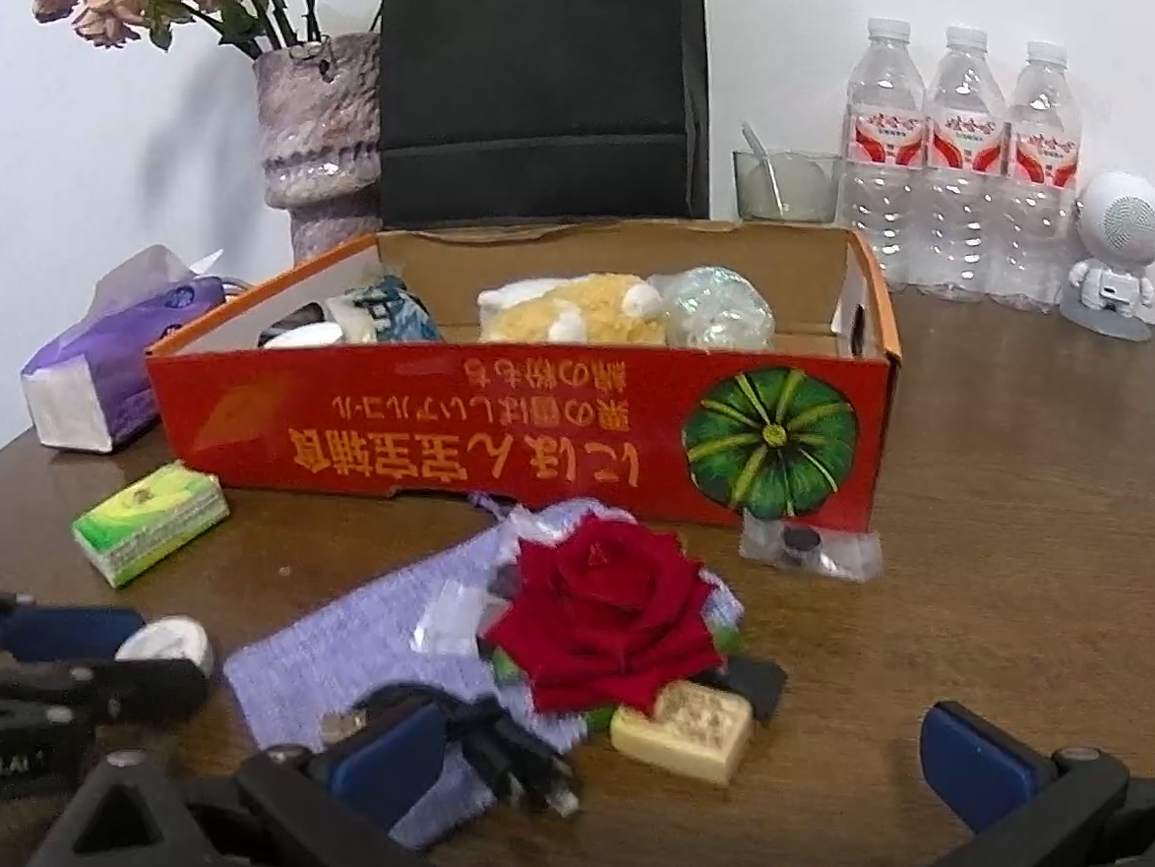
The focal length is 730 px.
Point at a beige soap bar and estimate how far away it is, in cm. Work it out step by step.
Position in the image: (683, 730)
Edge pixels: (666, 771), (696, 682)
Size in the image = sqrt((696 - 666)**2 + (771 - 682)**2) = 94 px
Actual size ~ 2.4 cm
Depth = focal length * actual size / size in the image = 730 * 2.4 / 94 = 18.6 cm
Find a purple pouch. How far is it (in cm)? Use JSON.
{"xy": [368, 661], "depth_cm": 20.2}
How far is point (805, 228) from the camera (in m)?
0.408
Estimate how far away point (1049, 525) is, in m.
0.271
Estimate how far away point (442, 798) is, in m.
0.165
